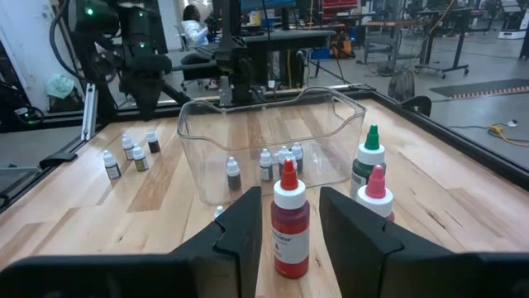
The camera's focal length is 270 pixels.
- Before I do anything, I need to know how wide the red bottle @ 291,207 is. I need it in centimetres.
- Around 3.1 cm
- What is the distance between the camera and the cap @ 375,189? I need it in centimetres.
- Around 21.5 cm
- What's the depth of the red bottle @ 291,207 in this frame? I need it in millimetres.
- Around 220 mm
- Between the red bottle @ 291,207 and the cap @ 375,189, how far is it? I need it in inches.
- Around 2.7 in
